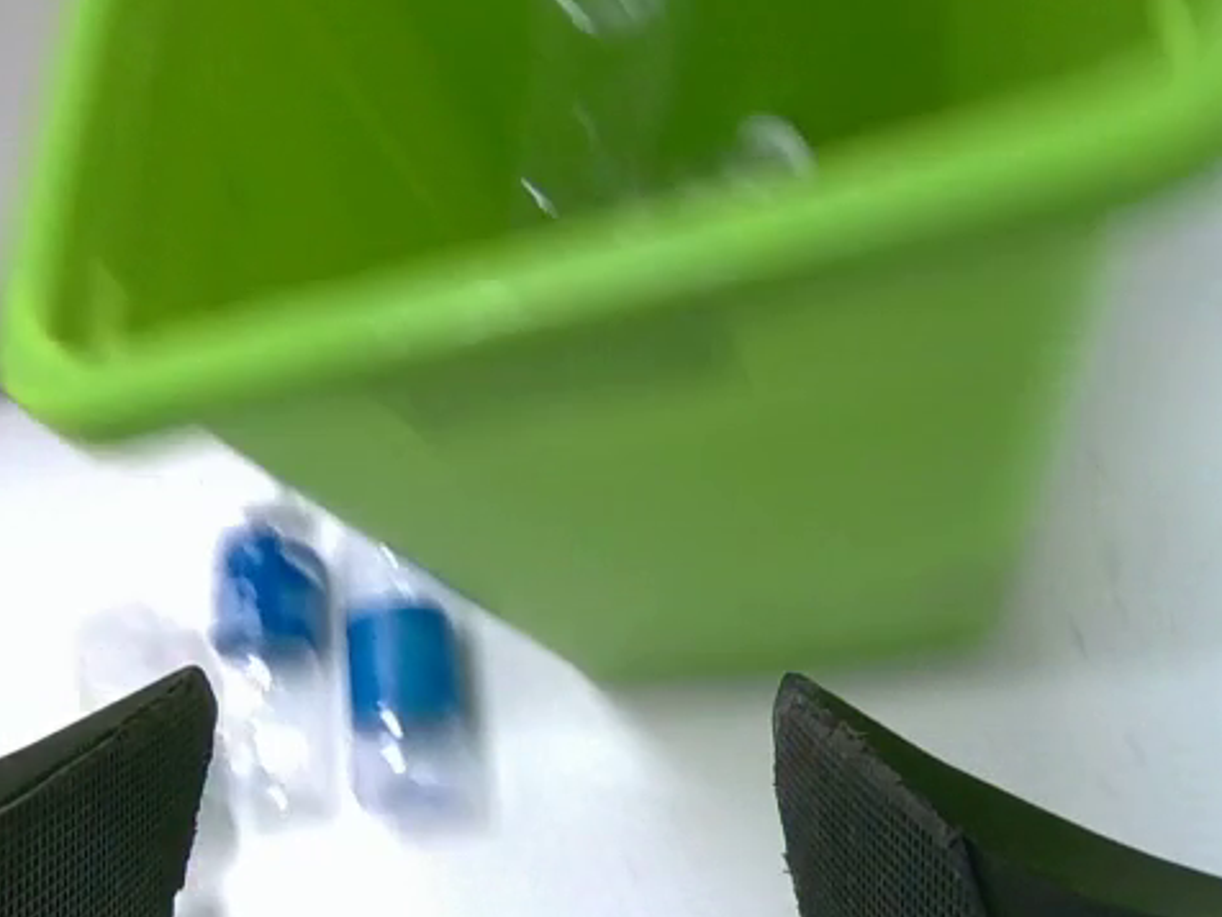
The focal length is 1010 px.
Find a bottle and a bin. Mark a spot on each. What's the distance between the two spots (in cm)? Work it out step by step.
Bottle: at (414, 761), depth ≈ 55.5 cm
Bin: at (727, 427), depth ≈ 27.9 cm
Offset in the image plane ≈ 18.5 cm
Depth offset = 55.5 − 27.9 = 27.6 cm
Straight-line distance = √(offset in the image plane² + depth offset²) = √(18.5² + 27.6²) = 33.2 cm
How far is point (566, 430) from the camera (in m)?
0.28
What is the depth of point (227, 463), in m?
0.74
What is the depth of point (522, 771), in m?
0.57
